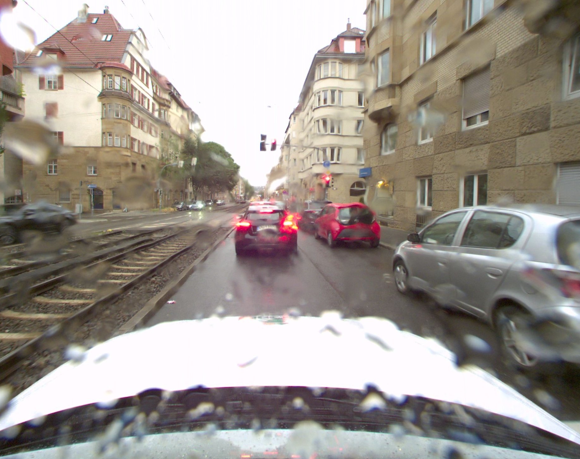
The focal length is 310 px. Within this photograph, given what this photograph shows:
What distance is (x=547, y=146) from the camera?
25.5 feet

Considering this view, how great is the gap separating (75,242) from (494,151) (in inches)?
557

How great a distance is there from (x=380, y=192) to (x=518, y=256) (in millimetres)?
15875

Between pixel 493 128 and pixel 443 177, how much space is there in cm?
275

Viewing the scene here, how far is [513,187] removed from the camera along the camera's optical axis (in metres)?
8.79

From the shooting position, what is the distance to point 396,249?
5588mm

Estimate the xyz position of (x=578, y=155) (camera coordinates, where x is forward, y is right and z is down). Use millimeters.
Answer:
(7094, 6085, -1603)

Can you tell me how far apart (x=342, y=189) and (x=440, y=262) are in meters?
32.1

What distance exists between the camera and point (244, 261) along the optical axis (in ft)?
27.4

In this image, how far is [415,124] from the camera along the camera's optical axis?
45.1 ft

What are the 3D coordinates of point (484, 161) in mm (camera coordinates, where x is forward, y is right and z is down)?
(9821, 5814, -2075)

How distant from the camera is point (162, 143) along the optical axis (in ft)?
126

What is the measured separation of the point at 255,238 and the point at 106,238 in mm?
7977

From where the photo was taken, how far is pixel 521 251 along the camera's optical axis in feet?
10.1

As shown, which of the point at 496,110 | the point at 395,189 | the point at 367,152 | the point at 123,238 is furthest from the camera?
the point at 367,152

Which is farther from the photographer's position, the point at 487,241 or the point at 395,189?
the point at 395,189

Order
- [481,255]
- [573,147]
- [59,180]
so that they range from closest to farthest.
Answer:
[481,255], [573,147], [59,180]

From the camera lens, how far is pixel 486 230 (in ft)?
13.0

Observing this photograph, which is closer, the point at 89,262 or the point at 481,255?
the point at 481,255

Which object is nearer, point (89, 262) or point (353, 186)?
point (89, 262)

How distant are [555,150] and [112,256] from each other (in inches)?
457

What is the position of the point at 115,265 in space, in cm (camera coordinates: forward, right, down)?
(743, -445, 89)

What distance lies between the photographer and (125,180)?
3424 cm
